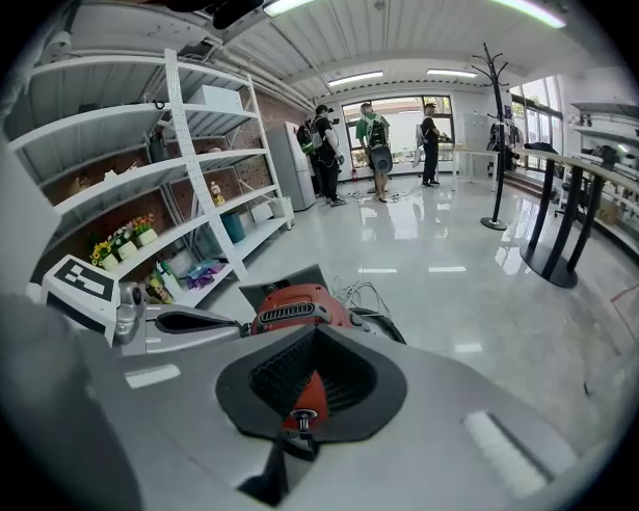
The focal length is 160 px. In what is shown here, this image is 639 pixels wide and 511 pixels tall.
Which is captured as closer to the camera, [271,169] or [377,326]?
[377,326]

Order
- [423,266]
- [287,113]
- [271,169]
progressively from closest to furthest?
[423,266], [271,169], [287,113]

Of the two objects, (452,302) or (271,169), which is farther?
(271,169)

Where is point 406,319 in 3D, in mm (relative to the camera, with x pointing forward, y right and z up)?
(645, 405, -297)

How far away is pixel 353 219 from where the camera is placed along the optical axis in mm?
1876

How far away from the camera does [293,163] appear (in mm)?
2295

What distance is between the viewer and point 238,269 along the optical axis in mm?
1197

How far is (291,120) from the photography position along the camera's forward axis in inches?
126.78

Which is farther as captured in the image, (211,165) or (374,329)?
(211,165)

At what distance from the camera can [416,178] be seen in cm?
373.3

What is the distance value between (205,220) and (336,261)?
988mm

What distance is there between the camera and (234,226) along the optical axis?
4.698 feet

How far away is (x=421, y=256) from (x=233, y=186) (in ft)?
7.43

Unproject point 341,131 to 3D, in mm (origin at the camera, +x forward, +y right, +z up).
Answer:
(4186, 690, 3927)

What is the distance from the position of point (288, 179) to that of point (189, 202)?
62.21 inches

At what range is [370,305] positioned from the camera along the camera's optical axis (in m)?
0.77

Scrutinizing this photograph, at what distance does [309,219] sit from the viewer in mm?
2230

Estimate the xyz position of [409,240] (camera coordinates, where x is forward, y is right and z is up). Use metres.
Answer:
(1.208, 0.757, 0.126)

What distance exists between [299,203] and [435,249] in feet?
7.27

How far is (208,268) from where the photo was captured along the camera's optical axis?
1013 millimetres

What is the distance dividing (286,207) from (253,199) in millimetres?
647

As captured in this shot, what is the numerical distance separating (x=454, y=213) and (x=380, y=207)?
959mm

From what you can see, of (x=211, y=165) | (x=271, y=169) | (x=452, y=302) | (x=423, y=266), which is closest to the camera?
(x=452, y=302)
